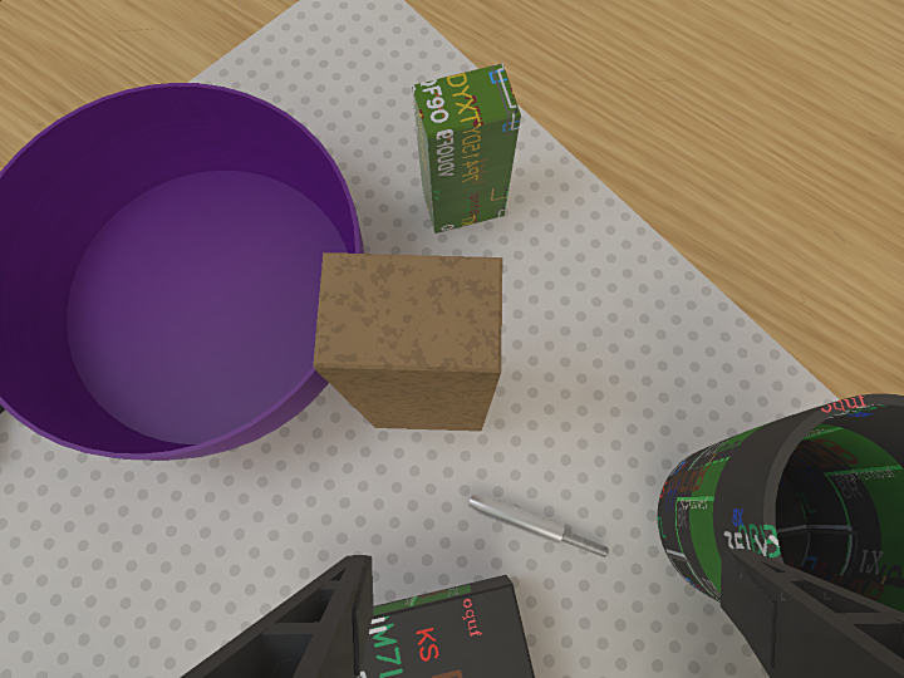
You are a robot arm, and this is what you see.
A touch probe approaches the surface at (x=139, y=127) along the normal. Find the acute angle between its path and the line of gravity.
85 degrees
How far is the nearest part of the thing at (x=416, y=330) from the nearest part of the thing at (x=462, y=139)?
56 millimetres
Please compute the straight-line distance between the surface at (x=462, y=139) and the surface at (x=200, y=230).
123 millimetres
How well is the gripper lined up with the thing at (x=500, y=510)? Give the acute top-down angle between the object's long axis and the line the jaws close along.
22 degrees
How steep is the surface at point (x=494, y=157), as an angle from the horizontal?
90 degrees
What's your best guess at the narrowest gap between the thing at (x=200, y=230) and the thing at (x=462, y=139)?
29 millimetres
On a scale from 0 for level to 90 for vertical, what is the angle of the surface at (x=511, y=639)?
0 degrees
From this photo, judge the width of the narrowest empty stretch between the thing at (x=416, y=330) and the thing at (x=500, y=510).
24 millimetres
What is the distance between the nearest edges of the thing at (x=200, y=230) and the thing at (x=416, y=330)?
5 millimetres
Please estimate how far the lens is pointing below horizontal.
75 degrees
